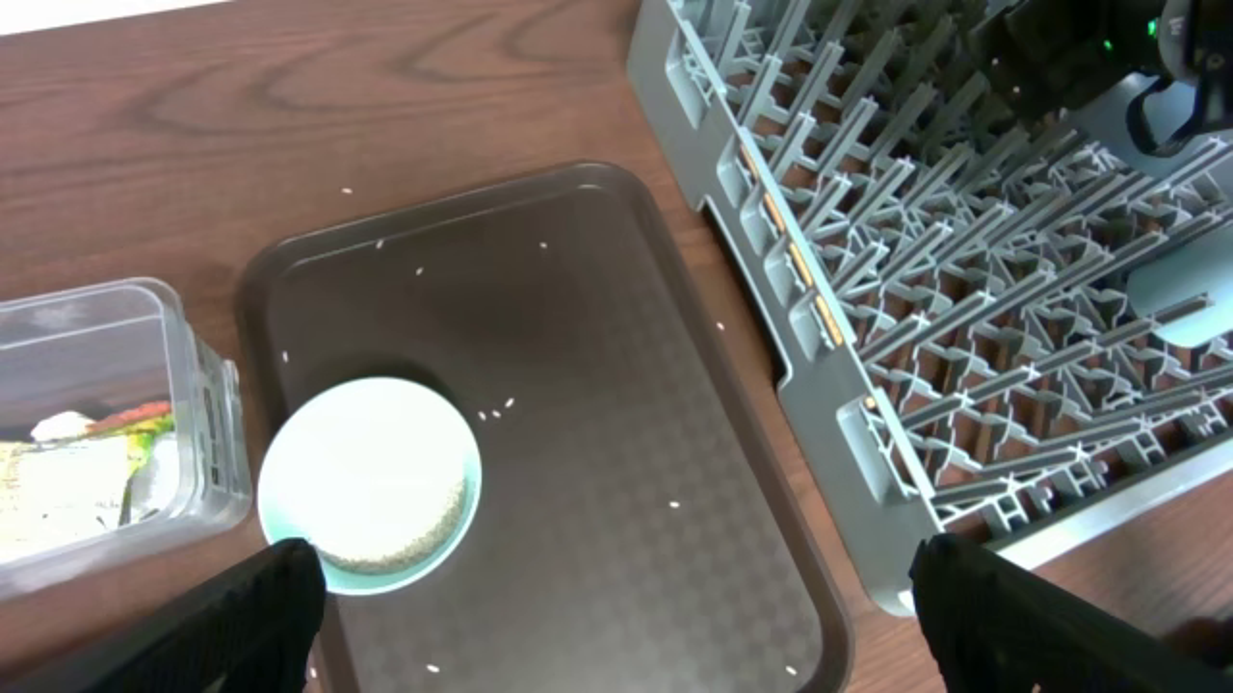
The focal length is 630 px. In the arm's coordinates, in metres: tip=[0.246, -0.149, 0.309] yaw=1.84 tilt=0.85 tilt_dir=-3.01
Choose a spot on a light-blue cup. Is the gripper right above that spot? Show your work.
Light-blue cup: at (392, 395)
Spot straight below the gripper: (539, 589)
Offset right in the image: about -0.094 m
Offset up in the image: about 0.107 m
Image right, in the arm's axes = (cos(yaw), sin(yaw)) = (cos(1.84), sin(1.84)) = (-0.266, 0.964)
Image up, in the arm's axes = (-sin(yaw), cos(yaw)) = (-0.964, -0.266)
Move = offset right * image right + offset up * image up = -0.094 * (-0.266, 0.964) + 0.107 * (-0.964, -0.266) = (-0.078, -0.119) m
Goal = tip + move = (0.246, -0.149) + (-0.078, -0.119) = (0.168, -0.268) m
Distance to move = sqrt((-0.078)^2 + (-0.119)^2) = 0.142 m
Lined up (within 0.02 m)? 0.142 >= 0.02, so no
